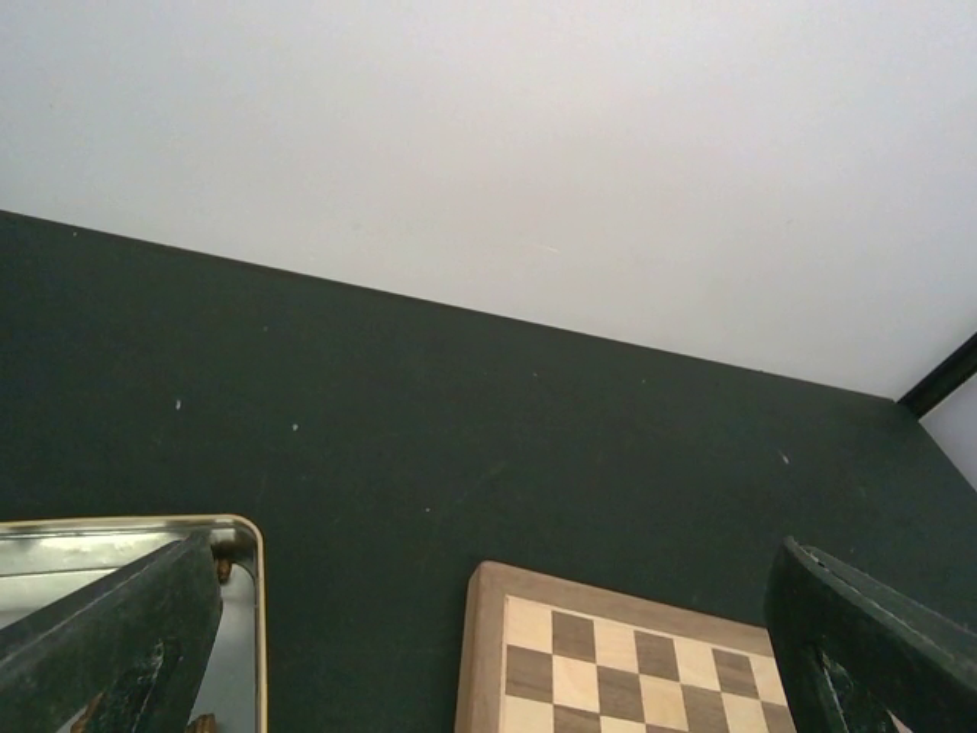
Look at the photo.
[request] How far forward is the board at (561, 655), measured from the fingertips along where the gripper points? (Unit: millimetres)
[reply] 190mm.
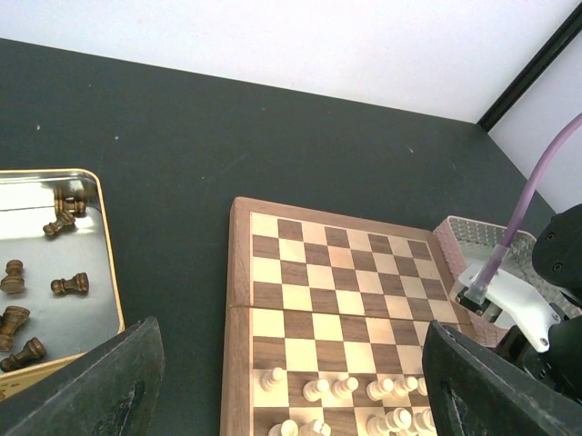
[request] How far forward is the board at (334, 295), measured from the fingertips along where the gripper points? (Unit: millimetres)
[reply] 238mm.
